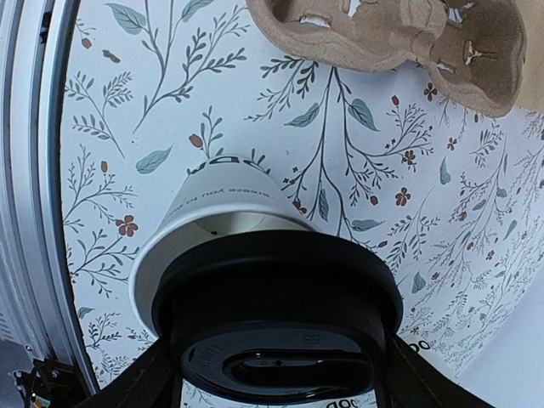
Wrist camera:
Q: Work out whether the spot at <265, 99> or the spot at <480, 149> is the more distant one.
A: the spot at <480, 149>
Q: What depth does the camera see the spot at <345, 166> at?
A: roughly 21.3 cm
Q: Please tell me the depth of the spot at <165, 179> as seen from the camera.
A: roughly 19.3 cm
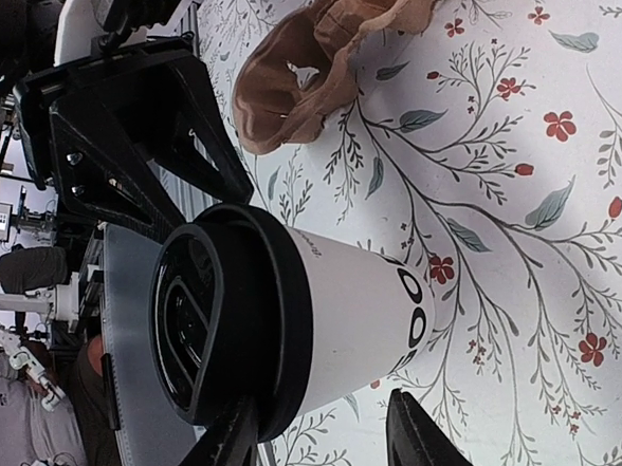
Q: Work out whether the spot at <209, 291> or the spot at <313, 440> is the more distant one.
A: the spot at <313, 440>
Q: What depth does the camera see the spot at <13, 204> at?
A: roughly 271.5 cm
Q: Please tell me the depth of the spot at <373, 421> as seen from the camera.
A: roughly 19.5 cm
